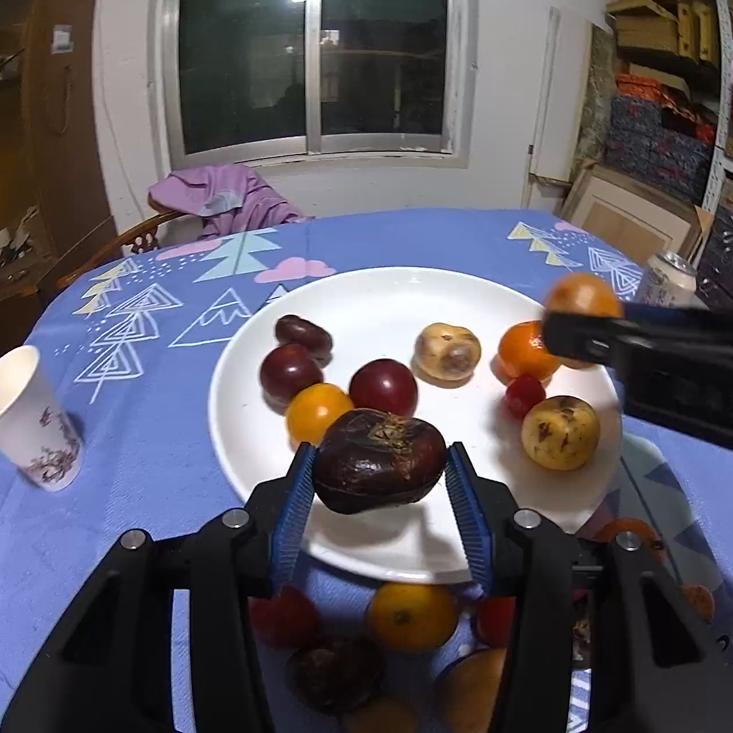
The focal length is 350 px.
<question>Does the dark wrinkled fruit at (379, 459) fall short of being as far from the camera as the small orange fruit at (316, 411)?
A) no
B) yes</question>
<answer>B</answer>
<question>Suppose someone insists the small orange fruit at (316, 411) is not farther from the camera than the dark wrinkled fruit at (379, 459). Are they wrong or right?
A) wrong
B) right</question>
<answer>A</answer>
